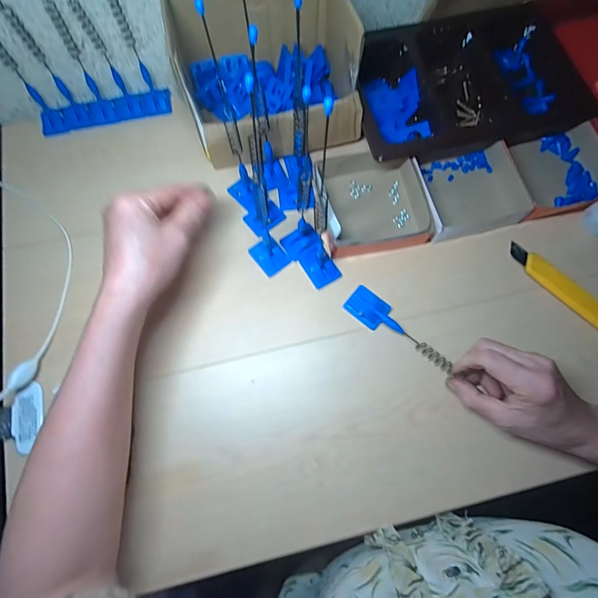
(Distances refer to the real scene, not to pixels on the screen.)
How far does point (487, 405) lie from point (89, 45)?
23.99 inches

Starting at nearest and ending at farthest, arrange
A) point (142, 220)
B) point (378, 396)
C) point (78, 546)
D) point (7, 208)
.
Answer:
point (78, 546) → point (142, 220) → point (378, 396) → point (7, 208)

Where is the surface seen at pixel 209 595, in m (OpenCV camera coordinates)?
(-0.191, 0.631, 0.752)

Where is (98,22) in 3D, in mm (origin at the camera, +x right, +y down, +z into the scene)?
(-233, -321, 420)

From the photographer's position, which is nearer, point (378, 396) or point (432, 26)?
point (378, 396)

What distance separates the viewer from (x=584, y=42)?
0.536m

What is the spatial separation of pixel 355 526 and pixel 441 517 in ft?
0.286

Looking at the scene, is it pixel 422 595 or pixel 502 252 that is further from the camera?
pixel 502 252

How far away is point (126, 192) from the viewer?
12.19 inches

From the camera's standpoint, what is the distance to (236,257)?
429mm

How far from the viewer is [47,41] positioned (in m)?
0.425

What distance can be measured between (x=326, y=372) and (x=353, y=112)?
304 mm

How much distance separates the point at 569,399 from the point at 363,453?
195 mm

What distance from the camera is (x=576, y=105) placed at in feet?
1.493

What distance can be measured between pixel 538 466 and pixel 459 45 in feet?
1.751

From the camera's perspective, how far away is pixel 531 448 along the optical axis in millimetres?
350

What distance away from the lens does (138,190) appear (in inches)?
12.36

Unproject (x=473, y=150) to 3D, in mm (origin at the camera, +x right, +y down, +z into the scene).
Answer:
(229, -195, 473)

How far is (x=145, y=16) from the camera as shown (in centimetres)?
42.6

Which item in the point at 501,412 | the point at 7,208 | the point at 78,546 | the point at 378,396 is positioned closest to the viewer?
the point at 78,546

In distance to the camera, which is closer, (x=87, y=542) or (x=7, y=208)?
(x=87, y=542)

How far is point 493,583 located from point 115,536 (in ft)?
0.947

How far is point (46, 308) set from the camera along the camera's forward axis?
1.455 ft
